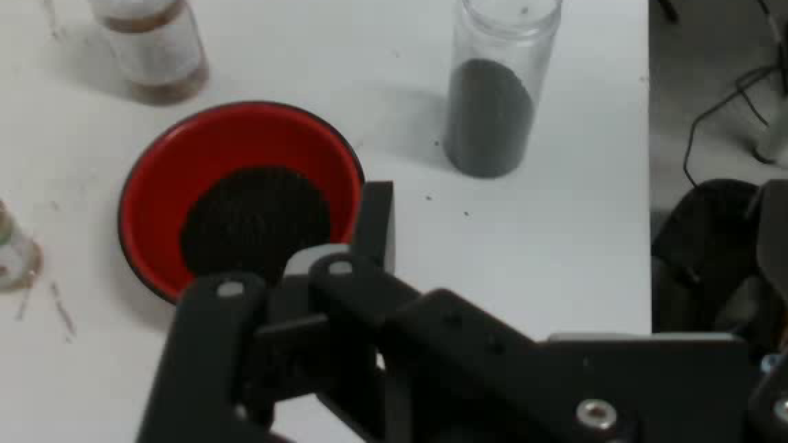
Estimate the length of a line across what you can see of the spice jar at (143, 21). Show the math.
True size ≈ 6.1 cm
Edge pixels: (105, 38), (188, 3)
Size in pixels = sqrt((188 - 105)^2 + (38 - 3)^2) = 90 px
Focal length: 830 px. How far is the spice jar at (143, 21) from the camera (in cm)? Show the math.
Depth = focal length * true size / size in pixels = 830 * 6.1 / 90 = 56.3 cm
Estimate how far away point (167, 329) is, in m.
0.547
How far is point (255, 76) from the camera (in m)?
0.669
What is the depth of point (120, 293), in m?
0.560
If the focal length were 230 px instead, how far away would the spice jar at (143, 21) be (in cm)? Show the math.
Depth = focal length * true size / size in pixels = 230 * 6.1 / 90 = 15.6 cm
